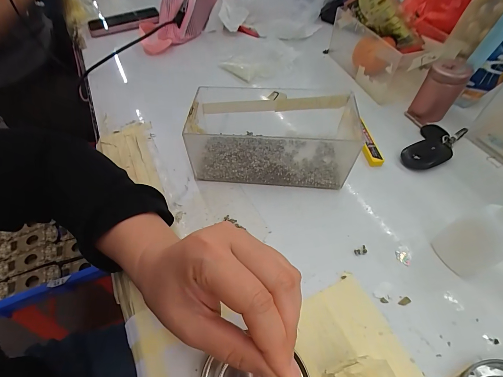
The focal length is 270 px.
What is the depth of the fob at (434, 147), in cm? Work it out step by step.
Opposite edges: (402, 163), (467, 128)
Actual size ≈ 9.2 cm
Size in the image = √((467 - 402)² + (163 - 128)²) = 74 px
Distance from the camera = focal length × actual size / size in the image = 270 × 9.2 / 74 = 33.6 cm
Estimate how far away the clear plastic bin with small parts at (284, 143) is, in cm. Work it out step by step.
Opposite edges: (182, 130), (364, 142)
Actual size ≈ 21.8 cm
Size in the image = √((364 - 182)² + (142 - 130)²) = 182 px
Distance from the camera = focal length × actual size / size in the image = 270 × 21.8 / 182 = 32.3 cm
